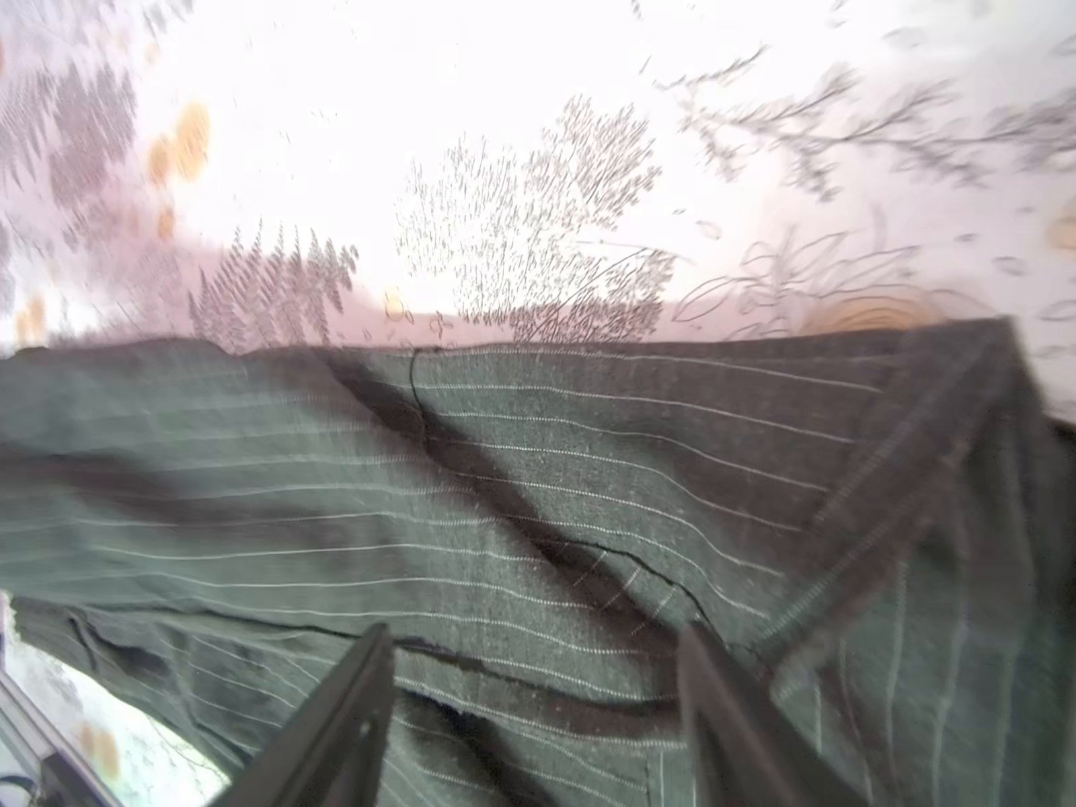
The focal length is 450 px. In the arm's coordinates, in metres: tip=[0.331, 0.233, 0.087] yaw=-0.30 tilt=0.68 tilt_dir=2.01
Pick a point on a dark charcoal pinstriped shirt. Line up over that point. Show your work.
Dark charcoal pinstriped shirt: at (573, 455)
Where the gripper would land: (618, 564)
Gap right in the image ~ -0.014 m
Gap up in the image ~ 0.032 m
Image right, in the arm's axes = (cos(yaw), sin(yaw)) = (cos(-0.30), sin(-0.30)) = (0.955, -0.296)
Image up, in the arm's axes = (-sin(yaw), cos(yaw)) = (0.296, 0.955)
Move = gap right * image right + gap up * image up = -0.014 * (0.955, -0.296) + 0.032 * (0.296, 0.955) = (-0.004, 0.035) m
Goal = tip + move = (0.331, 0.233) + (-0.004, 0.035) = (0.327, 0.268) m
Distance to move = sqrt((-0.004)**2 + 0.035**2) = 0.035 m
Already lined up (within 0.02 m)? 0.035 >= 0.02, so no
